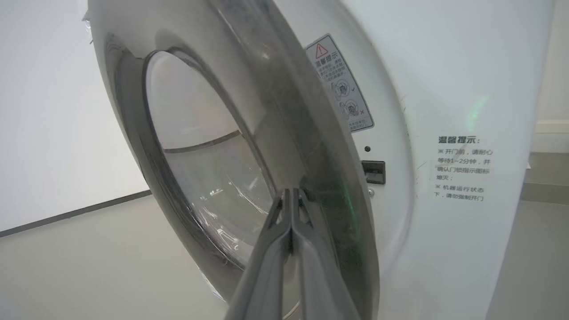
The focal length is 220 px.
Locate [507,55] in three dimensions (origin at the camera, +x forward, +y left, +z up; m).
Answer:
(0.101, -0.112, 0.052)

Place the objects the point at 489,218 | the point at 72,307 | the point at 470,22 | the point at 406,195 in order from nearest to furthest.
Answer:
the point at 470,22 → the point at 489,218 → the point at 406,195 → the point at 72,307

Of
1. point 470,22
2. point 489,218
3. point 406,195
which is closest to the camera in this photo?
point 470,22

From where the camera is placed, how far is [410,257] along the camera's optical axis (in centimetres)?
18.0

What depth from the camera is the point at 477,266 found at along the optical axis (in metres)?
0.148

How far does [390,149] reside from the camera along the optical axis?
0.170 m

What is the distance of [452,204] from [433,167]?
0.029 m

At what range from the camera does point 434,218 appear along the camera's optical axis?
0.504 feet

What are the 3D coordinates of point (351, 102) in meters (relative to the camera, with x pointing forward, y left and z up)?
(0.175, -0.056, 0.046)

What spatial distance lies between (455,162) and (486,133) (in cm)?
2.3

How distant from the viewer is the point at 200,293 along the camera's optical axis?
2.210 feet

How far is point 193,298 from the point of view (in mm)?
665

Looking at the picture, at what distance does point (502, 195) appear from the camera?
4.88 inches

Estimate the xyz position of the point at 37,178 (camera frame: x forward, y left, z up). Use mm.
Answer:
(933, 1107, -88)

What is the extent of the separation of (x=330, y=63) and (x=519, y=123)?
0.400ft

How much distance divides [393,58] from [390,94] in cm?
2.4

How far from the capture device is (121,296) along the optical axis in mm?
660

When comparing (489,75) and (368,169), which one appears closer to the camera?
(489,75)

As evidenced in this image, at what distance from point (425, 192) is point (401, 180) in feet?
0.080

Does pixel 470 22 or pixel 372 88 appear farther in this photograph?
pixel 372 88

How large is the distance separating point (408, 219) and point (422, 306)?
89 millimetres

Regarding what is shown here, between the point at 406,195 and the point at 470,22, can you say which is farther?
the point at 406,195

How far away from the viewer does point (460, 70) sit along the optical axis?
0.114 metres
